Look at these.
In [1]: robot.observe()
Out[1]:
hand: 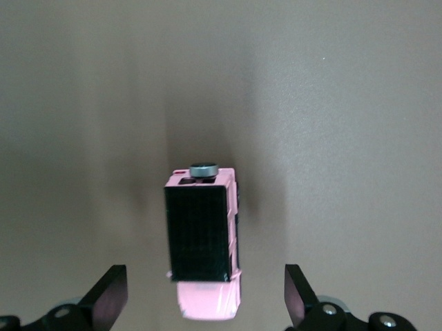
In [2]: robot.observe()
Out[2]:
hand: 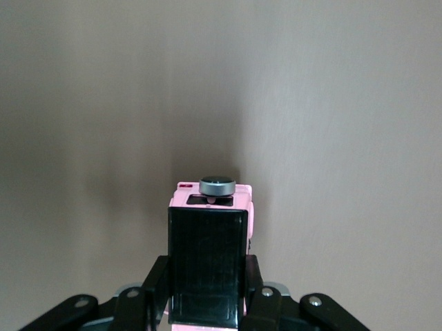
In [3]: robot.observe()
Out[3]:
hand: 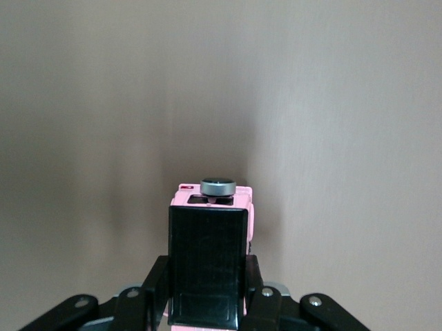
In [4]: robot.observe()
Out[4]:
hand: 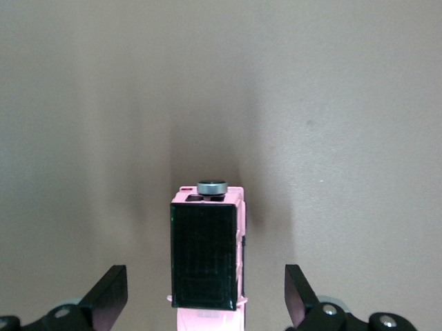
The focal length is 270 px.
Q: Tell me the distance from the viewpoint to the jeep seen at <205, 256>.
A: about 0.146 m
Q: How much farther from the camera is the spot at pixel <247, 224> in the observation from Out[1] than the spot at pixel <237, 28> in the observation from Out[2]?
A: 0.042 m
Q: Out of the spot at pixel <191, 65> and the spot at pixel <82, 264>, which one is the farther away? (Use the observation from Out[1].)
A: the spot at pixel <82, 264>
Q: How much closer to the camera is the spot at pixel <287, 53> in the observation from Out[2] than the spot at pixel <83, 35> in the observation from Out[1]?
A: 0.031 m
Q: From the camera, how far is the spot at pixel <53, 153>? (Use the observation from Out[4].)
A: about 0.227 m
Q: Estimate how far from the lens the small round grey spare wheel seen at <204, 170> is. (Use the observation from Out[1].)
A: about 0.188 m
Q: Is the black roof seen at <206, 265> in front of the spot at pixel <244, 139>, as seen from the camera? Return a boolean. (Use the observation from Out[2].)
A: true
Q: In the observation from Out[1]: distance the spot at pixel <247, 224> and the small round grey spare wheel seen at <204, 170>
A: about 0.072 m
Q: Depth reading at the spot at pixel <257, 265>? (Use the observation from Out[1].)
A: about 0.235 m
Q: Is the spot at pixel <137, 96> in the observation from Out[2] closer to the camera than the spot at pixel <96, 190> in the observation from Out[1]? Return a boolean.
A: true
